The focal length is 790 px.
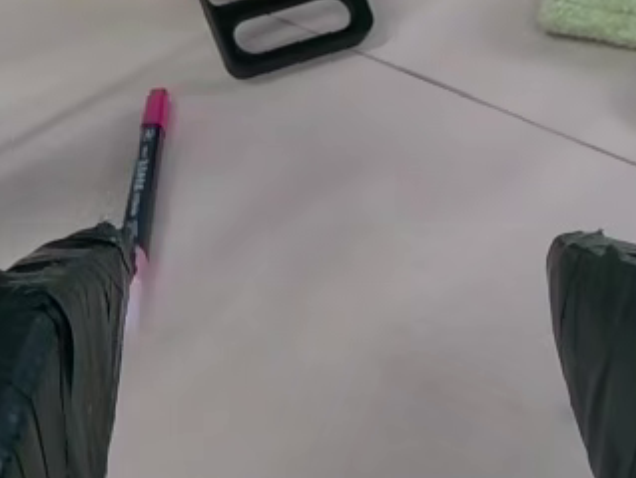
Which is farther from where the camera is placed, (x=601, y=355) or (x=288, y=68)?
(x=288, y=68)

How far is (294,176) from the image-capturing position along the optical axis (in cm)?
31.8

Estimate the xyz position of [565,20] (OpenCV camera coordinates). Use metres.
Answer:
(0.114, -0.101, 0.369)

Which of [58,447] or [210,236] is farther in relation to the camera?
[210,236]

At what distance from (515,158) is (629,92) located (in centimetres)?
6.8

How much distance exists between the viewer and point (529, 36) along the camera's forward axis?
384mm

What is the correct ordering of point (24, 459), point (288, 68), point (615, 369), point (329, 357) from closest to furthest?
point (24, 459) < point (615, 369) < point (329, 357) < point (288, 68)

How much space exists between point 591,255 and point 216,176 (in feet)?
0.793

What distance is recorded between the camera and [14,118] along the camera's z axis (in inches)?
14.65

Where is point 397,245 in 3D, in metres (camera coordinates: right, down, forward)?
(0.028, 0.002, 0.281)

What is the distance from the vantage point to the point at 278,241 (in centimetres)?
28.8

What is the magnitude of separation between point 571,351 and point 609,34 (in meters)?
0.302

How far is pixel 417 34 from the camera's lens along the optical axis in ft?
1.299

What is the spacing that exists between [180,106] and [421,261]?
0.153 metres

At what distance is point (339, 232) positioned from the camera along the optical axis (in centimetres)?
28.9

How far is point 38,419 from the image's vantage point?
0.064m

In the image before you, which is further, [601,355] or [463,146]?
[463,146]

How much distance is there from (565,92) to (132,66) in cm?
21.0

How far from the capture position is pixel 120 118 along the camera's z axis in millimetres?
363

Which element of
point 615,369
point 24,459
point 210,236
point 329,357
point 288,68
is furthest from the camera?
point 288,68

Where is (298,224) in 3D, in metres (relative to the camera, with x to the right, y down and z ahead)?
(-0.007, -0.006, 0.295)

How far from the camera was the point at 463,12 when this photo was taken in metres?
0.408

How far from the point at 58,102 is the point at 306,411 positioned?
8.85 inches
